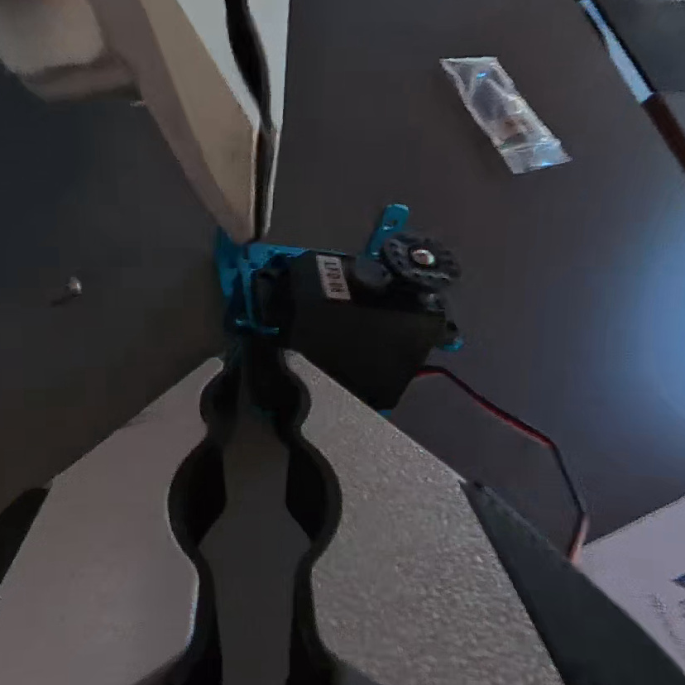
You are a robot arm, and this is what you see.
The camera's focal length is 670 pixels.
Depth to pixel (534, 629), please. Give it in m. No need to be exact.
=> Around 0.07m.
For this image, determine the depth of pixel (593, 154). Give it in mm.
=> Around 343mm.
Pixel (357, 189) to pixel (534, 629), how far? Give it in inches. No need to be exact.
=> Around 8in.
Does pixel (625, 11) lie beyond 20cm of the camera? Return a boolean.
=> True
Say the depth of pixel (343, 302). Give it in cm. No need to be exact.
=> Around 16cm.
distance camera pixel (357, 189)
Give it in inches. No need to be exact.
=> Around 10in.
